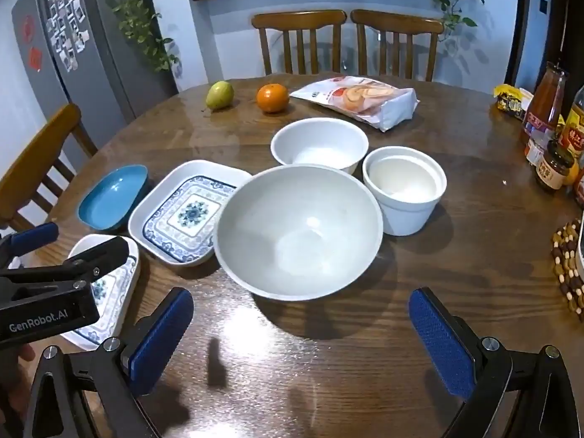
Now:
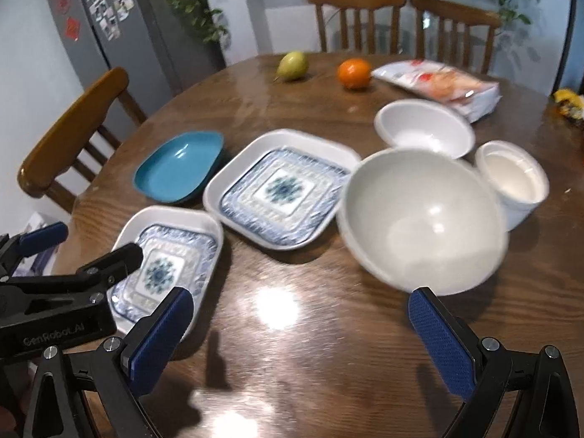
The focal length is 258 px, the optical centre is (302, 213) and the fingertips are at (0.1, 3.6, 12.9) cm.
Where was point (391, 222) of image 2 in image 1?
[276, 236]
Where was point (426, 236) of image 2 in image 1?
[313, 246]
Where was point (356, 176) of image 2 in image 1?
[235, 197]
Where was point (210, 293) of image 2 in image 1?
[131, 306]
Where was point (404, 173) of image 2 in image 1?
[287, 188]
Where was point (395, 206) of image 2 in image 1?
[279, 221]
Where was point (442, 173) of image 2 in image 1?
[327, 184]
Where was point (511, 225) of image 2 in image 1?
[406, 227]
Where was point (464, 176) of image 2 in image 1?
[348, 184]
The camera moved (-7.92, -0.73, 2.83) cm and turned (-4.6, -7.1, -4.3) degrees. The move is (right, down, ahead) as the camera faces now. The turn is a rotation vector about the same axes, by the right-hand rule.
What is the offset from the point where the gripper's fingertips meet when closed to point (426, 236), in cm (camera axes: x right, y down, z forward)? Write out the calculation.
Same point in image 1: (313, 246)
Lens distortion: too large to triangulate
Estimated depth ~ 23.9 cm
Right of the camera ~ 12.6 cm
Down from the camera ~ 2.4 cm
Offset = (right, down, depth) - fingertips = (12.6, 2.4, 23.9) - (0.1, 3.6, 12.9) = (12.5, -1.2, 11.0) cm
Between the fingers? no
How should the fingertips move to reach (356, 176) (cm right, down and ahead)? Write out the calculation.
Same point in image 1: (235, 197)
Lens distortion: small
Corrected for the turn = (235, 197) rotated by (4.6, 7.1, 4.3) degrees = (270, 173)
Shift in x = 270 - 356 = -86 px
Pixels from centre = 270 - 302 = -32 px
Depth = (focal length * move right - pixels from centre * move ahead) / shift = (258 * (-7.92) - (-32) * 2.83) / (-86) = (-2043.36 - (-90.56)) / (-86) = -1952.8 / (-86) = 22.7 cm
Right of the camera ~ 4.9 cm
Down from the camera ~ -3.3 cm
Offset = (right, down, depth) - fingertips = (4.9, -3.3, 22.7) - (0.1, 3.6, 12.9) = (4.8, -6.9, 9.8) cm
Between the fingers? no
